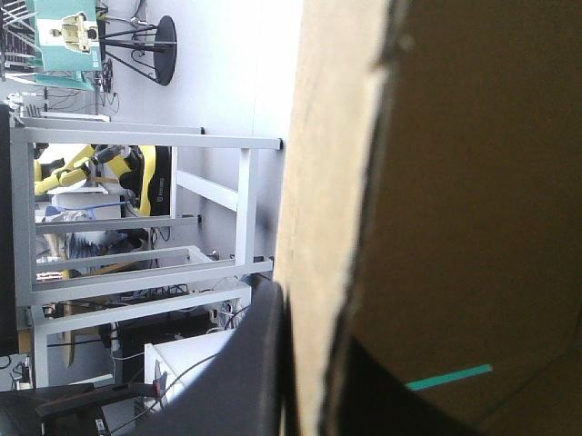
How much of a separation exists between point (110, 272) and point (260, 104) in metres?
1.343

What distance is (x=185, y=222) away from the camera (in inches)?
118.78

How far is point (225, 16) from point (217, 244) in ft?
4.434

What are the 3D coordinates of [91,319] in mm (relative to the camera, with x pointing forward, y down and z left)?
(1779, 485, 771)

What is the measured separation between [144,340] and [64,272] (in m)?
0.765

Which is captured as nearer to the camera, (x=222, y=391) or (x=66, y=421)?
(x=222, y=391)

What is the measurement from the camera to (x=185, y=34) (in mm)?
3163

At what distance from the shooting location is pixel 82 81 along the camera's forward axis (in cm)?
329.2

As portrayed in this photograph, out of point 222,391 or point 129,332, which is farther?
point 129,332

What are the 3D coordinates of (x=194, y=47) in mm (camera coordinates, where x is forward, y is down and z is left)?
(3044, -1001, 633)

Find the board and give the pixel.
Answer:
[318,227]

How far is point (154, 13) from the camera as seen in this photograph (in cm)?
369.6

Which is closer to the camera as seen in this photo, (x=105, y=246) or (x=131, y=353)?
(x=131, y=353)

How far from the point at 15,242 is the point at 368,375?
1760 mm

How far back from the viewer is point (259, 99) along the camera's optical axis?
7.700 ft

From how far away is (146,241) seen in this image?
11.762ft

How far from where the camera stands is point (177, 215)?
3068mm

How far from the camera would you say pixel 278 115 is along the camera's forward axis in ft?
7.226
